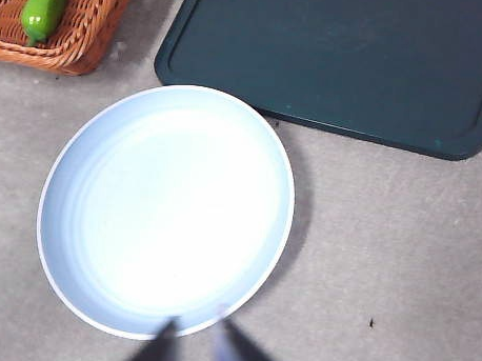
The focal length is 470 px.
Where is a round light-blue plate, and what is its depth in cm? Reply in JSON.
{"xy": [166, 208], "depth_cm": 37.7}
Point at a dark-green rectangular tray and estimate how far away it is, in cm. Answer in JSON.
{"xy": [348, 59], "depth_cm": 37.0}
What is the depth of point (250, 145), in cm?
36.8
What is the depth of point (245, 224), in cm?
35.6
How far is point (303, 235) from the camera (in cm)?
34.3
